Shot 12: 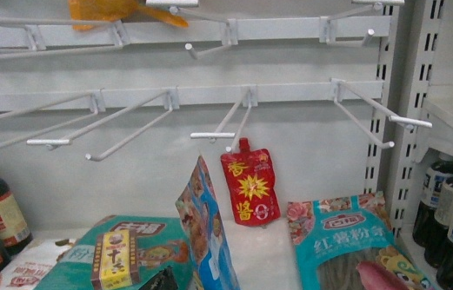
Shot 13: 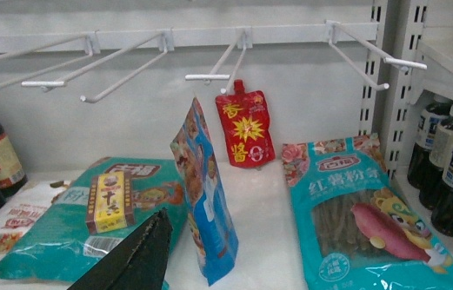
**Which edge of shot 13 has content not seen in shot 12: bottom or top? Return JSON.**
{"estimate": "bottom"}

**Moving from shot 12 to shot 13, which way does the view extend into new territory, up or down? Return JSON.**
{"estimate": "down"}

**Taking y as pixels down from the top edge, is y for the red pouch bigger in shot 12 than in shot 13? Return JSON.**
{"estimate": "yes"}

